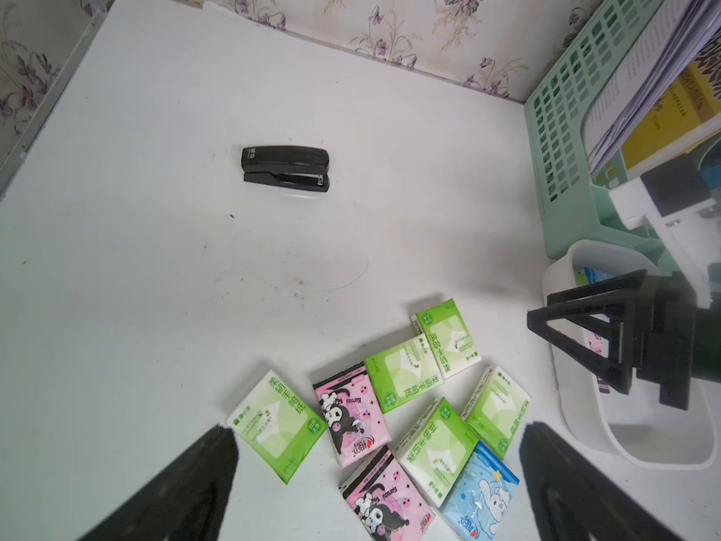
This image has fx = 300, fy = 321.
pixel (362, 268) z-depth (inches): 14.8
pixel (362, 268) ↔ pixel (164, 182) distance (inches): 9.8
pixel (712, 164) distance to camera (inches): 19.0
camera depth of pixel (406, 475) (inches): 11.0
